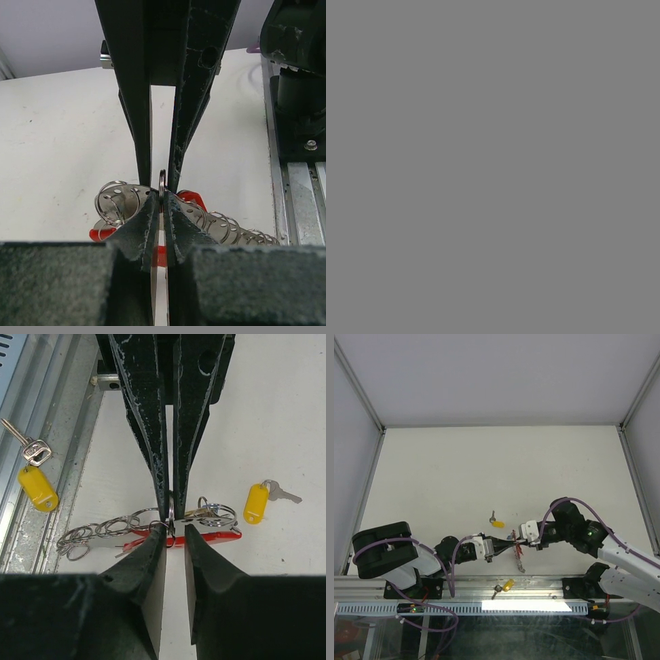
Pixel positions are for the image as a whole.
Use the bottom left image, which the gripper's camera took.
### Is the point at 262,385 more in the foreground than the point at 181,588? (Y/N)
N

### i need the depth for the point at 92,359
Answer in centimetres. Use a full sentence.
The image puts the point at 92,359 at a depth of 29.8 cm.

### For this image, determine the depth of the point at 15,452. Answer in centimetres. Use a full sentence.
The camera is separated from the point at 15,452 by 26.2 cm.

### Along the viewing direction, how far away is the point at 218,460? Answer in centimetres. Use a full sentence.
From the lens, the point at 218,460 is about 30.0 cm away.

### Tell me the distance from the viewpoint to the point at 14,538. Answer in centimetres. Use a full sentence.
The point at 14,538 appears at a camera distance of 24.7 cm.

